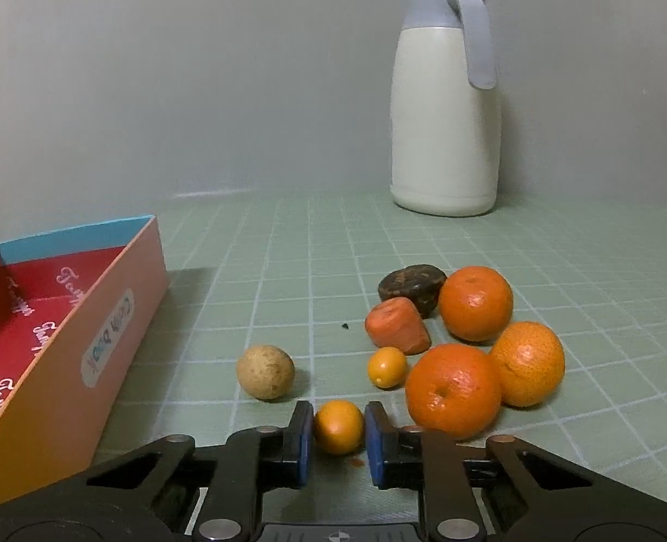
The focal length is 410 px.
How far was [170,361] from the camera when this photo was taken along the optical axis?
214mm

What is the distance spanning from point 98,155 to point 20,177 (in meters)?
0.172

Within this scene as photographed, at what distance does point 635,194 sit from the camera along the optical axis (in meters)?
0.560

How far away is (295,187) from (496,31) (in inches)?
14.55

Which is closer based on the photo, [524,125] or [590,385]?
[590,385]

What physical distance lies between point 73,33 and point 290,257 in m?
0.512

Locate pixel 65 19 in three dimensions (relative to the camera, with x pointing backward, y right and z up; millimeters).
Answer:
(-431, -405, 398)

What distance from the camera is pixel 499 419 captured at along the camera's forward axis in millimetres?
164

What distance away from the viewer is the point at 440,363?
0.506 feet

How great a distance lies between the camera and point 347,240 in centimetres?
38.0

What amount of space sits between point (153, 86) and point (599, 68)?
0.664 meters

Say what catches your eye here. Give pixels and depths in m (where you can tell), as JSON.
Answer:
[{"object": "colourful open box", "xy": [41, 341]}, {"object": "reddish chunk", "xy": [397, 325], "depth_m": 0.210}, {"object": "dark brown fruit", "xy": [412, 281], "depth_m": 0.238}, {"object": "grey lid", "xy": [431, 9], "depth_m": 0.357}, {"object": "small orange kumquat", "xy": [338, 427], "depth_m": 0.135}, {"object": "tan round fruit", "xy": [265, 372], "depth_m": 0.172}]

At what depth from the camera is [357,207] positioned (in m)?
0.476

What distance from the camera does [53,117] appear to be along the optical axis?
49.0 centimetres

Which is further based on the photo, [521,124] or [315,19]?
[521,124]

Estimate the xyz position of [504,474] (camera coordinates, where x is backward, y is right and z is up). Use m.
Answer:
(-0.076, 0.038, -0.044)

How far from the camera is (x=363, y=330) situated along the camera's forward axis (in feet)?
0.779

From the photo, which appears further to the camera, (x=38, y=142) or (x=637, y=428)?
(x=38, y=142)
